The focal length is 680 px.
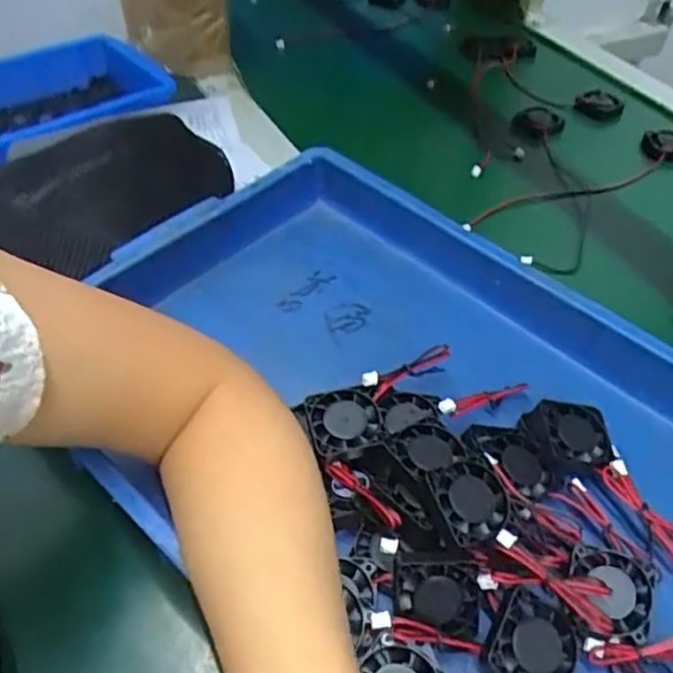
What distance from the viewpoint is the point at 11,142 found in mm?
556

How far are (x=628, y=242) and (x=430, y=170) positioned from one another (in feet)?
0.814

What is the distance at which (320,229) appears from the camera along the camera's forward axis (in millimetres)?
520

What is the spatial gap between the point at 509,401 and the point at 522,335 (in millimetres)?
63

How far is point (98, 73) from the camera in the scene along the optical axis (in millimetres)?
677

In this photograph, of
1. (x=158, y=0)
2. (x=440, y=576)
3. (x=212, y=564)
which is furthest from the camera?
(x=158, y=0)

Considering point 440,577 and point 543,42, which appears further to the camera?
point 543,42

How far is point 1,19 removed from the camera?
25.35 inches

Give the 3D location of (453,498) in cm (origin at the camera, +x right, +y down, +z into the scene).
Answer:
(5.8, 8.0, 33.6)

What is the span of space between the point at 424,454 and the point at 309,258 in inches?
7.67

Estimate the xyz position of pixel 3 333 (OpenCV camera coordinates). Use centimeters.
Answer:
(-11.4, -0.1, 23.2)

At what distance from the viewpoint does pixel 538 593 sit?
0.320 meters

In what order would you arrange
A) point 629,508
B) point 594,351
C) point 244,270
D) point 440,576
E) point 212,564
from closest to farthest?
point 212,564, point 440,576, point 629,508, point 594,351, point 244,270

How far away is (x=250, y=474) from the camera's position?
298 mm

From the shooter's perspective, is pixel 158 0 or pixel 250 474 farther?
pixel 158 0

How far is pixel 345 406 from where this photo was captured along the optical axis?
385mm

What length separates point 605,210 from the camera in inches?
24.62

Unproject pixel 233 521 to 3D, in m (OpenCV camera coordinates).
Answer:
(-0.043, 0.078, 0.284)

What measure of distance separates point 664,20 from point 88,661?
1.290m

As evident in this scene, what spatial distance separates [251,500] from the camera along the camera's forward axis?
288mm

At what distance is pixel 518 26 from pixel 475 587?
2.911 feet

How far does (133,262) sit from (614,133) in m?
0.547

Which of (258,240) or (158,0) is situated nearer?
(258,240)
